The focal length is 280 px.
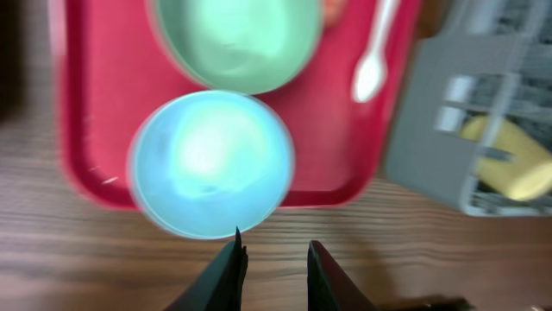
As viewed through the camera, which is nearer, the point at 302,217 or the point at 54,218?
the point at 54,218

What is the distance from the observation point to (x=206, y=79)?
0.228m

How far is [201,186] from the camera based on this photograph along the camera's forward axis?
0.816ft

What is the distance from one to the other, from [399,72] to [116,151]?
0.301 m

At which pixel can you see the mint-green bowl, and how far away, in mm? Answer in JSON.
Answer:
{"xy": [237, 39], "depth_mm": 240}

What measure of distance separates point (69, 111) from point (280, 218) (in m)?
0.218

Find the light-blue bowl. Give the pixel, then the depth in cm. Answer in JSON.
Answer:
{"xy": [211, 164], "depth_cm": 24.8}

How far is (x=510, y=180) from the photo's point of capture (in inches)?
11.49

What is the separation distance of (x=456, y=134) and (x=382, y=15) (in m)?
0.141

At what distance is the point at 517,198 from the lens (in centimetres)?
29.9

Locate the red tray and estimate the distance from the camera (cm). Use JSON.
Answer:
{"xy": [95, 130], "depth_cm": 22.4}

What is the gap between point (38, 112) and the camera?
208mm

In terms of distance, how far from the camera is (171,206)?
226 millimetres

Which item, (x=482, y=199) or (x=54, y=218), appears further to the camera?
(x=482, y=199)

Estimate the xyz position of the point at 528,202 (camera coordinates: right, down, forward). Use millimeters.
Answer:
(305, 56, 335)

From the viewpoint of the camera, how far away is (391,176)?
345mm

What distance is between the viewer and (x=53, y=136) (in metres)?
0.216

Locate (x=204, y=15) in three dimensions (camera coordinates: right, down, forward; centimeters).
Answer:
(-5.8, -11.4, 22.5)

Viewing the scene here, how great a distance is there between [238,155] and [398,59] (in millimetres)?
196

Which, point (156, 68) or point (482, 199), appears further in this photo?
point (482, 199)
